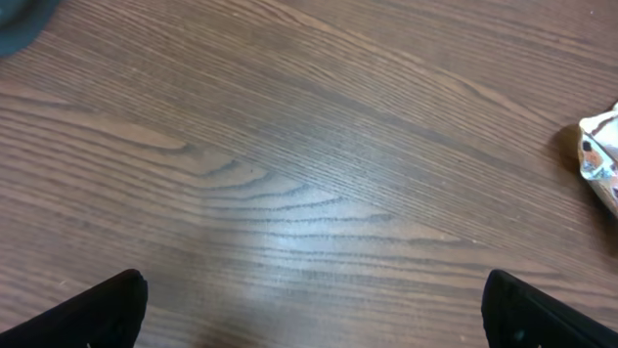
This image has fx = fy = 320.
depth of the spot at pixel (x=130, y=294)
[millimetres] 86
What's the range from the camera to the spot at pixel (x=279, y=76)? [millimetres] 287
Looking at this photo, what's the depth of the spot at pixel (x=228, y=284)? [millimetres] 241
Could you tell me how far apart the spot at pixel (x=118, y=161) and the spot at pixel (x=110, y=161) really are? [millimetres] 6
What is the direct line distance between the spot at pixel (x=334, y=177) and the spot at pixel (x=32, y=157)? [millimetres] 231
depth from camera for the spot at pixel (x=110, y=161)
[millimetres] 243
